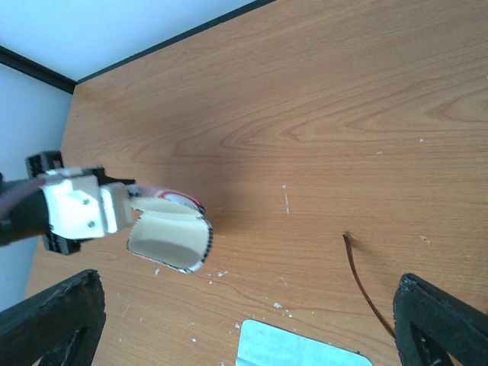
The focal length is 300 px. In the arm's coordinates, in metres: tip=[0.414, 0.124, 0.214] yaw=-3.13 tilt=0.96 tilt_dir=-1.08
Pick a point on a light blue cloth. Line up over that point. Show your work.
Light blue cloth: pixel (267, 345)
Going straight down, the gripper lands at: (382, 282)
Error right in the picture: about -0.119 m
Error up in the picture: about -0.059 m
Picture right, in the arm's axes = (cos(yaw), sin(yaw)) = (cos(-3.13), sin(-3.13)) = (-1.000, -0.012)
Picture up, in the arm's axes = (-sin(yaw), cos(yaw)) = (0.012, -1.000)
Move = error right * picture right + error up * picture up = -0.119 * (-1.000, -0.012) + (-0.059) * (0.012, -1.000) = (0.118, 0.060) m
Target = tip + move = (0.414, 0.124) + (0.118, 0.060) = (0.532, 0.184) m
Length of the move = sqrt(0.118^2 + 0.060^2) = 0.132 m
Lined up before moving (within 0.02 m)? 0.132 >= 0.02, so no
